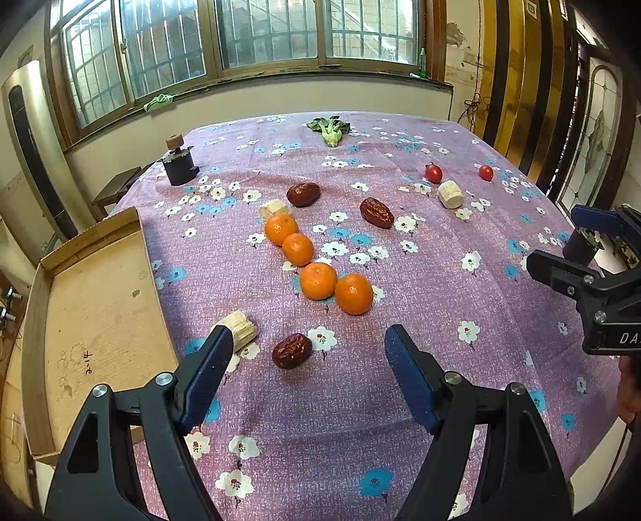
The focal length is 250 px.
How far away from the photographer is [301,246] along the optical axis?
235mm

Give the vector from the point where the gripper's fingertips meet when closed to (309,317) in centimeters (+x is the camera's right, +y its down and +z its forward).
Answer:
(0.1, 1.2, 7.9)

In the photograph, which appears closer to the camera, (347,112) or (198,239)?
(198,239)

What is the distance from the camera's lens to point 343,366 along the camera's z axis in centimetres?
17.8

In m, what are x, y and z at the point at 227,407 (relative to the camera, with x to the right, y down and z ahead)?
(-0.061, 0.108, 0.156)

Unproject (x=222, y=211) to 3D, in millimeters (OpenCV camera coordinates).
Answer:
(-122, -74, 330)

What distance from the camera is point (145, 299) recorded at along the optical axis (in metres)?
0.224

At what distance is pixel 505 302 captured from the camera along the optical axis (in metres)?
0.196

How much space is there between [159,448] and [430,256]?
0.911ft

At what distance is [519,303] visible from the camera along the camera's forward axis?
0.644 ft

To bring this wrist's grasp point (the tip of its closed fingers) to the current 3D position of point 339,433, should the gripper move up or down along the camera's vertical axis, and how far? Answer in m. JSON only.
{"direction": "down", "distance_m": 0.084}

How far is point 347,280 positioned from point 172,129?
155.6 centimetres

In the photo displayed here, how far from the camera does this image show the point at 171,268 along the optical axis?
10.23 inches

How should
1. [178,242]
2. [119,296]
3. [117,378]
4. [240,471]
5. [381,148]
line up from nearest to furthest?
[240,471]
[117,378]
[119,296]
[178,242]
[381,148]

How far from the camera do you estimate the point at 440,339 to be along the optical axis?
0.606 feet

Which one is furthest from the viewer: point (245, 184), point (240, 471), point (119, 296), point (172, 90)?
point (172, 90)

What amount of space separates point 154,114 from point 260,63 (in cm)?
71.1

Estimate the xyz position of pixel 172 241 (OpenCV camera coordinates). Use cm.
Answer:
(-18.0, -2.8, 29.3)

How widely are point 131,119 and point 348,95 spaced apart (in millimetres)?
1362

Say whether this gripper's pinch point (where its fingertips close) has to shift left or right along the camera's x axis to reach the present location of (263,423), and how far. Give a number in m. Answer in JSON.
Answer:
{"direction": "left", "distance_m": 0.032}

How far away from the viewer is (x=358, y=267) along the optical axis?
24.4cm

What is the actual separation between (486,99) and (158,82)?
214.1 centimetres

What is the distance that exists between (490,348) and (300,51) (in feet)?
5.410

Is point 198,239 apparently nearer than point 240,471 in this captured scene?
No

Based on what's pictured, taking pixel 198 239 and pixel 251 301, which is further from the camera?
pixel 198 239

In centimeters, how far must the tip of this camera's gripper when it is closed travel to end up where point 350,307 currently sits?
7.3

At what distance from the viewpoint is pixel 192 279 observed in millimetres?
246
